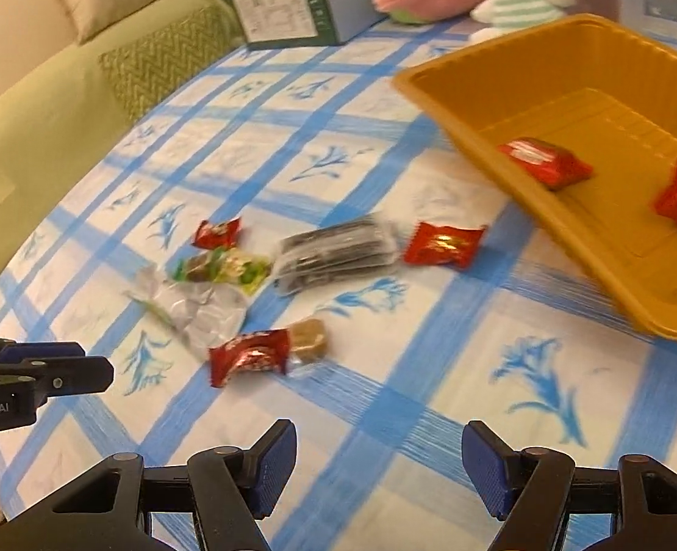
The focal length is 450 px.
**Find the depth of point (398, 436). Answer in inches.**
Approximately 8.5 inches.

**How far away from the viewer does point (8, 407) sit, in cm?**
Approximately 13.8 centimetres.

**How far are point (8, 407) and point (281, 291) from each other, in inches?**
Approximately 7.7 inches.

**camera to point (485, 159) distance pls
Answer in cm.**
Approximately 23.3 centimetres.

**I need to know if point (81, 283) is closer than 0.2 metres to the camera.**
No.

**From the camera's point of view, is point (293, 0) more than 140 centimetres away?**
No.

